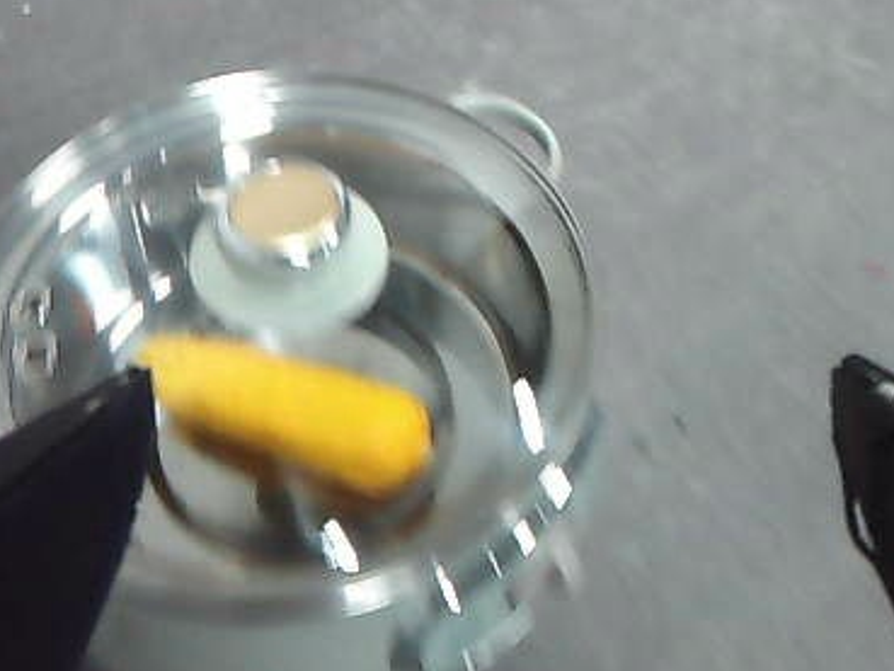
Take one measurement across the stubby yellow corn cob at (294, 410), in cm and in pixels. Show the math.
Physical size ≈ 13.6 cm
Edges: (137, 356), (427, 457)
Size in the image = √((427 − 137)² + (457 − 356)²) = 307 px
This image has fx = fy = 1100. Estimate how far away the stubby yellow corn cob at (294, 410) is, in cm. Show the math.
Distance from the camera = focal length × physical size ÷ size in the image = 1100 × 13.6 ÷ 307 = 48.7 cm
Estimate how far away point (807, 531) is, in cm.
52.2
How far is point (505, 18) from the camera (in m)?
0.741
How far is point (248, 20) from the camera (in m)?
0.718
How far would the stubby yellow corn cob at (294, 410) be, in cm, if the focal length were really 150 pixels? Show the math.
Distance from the camera = focal length × physical size ÷ size in the image = 150 × 13.6 ÷ 307 = 6.6 cm
